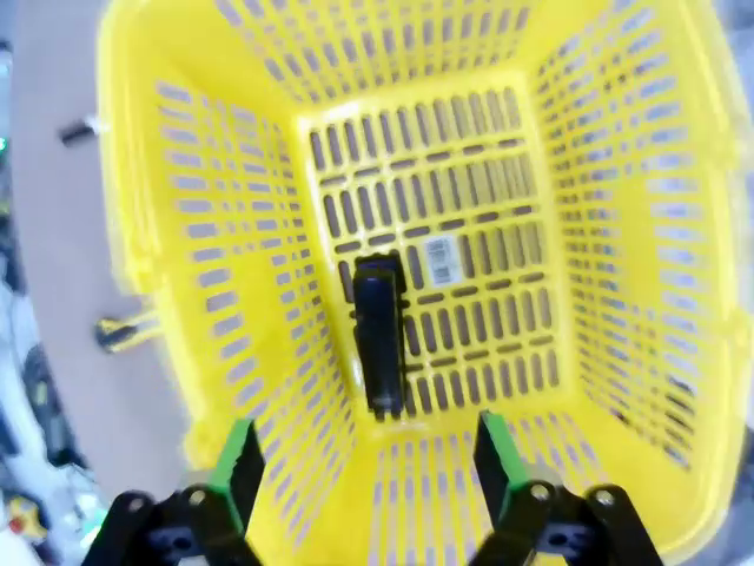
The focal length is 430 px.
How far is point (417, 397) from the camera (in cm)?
30.8
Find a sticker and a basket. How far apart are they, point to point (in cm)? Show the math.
Sticker: at (443, 258), depth ≈ 28.7 cm
Basket: at (407, 105), depth ≈ 27.0 cm
Offset in the image plane ≈ 10.6 cm
Depth offset = 28.7 - 27.0 = 1.7 cm
Total distance = √(offset in the image plane² + depth offset²) = √(10.6² + 1.7²) = 10.7 cm
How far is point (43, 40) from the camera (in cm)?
28.6
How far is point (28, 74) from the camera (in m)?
0.30
